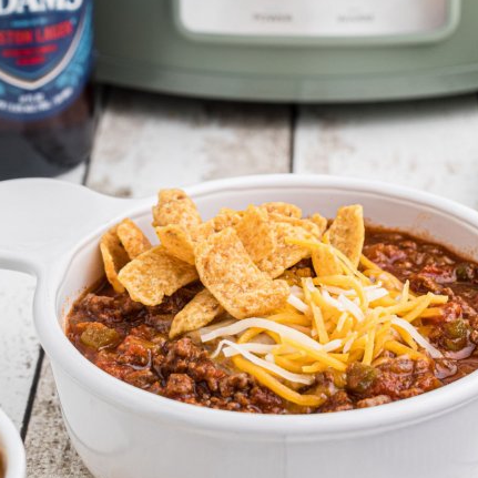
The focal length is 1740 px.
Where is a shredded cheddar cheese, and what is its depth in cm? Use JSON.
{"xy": [332, 327], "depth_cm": 53.9}
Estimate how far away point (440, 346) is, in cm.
55.3
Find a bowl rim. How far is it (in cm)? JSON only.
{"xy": [305, 423], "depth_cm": 48.5}
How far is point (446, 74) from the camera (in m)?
0.807
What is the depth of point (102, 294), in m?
0.593
